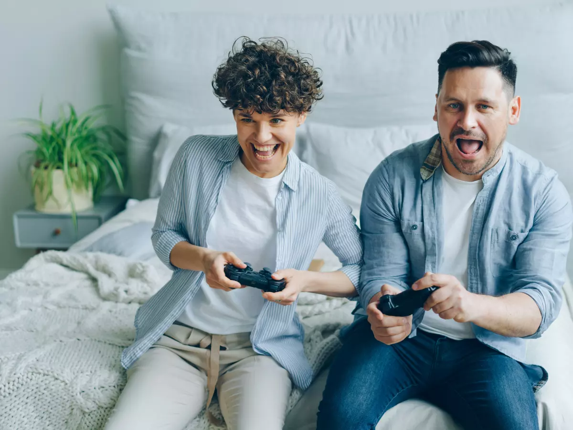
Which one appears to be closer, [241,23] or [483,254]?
[483,254]

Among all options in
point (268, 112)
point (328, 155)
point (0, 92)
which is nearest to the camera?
point (268, 112)

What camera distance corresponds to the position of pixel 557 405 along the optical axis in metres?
1.16

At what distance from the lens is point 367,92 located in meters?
2.51

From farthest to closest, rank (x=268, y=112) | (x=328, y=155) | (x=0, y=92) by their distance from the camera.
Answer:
(x=0, y=92) > (x=328, y=155) > (x=268, y=112)

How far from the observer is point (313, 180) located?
131cm

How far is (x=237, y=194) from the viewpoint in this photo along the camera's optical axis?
1.29 meters

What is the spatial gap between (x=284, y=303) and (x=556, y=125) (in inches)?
69.7

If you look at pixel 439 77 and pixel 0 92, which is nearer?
pixel 439 77

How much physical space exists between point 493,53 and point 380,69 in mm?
1336

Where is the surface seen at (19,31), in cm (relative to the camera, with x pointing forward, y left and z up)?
(281, 133, 91)

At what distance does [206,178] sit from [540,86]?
1745 mm

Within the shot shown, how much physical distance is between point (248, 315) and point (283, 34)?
63.7 inches

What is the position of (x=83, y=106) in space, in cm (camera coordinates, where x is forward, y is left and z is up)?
(291, 105, 56)

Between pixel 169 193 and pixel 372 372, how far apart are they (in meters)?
0.60

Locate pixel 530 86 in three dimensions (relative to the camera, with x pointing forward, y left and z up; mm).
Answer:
(2402, -1037, 545)

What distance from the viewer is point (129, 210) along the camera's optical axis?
7.87 feet

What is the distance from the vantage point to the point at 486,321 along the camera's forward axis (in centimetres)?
113

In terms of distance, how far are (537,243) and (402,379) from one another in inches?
16.3

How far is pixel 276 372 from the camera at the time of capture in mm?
1229

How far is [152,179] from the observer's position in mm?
2529

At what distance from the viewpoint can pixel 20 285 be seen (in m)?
1.73

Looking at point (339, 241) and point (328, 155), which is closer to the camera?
point (339, 241)
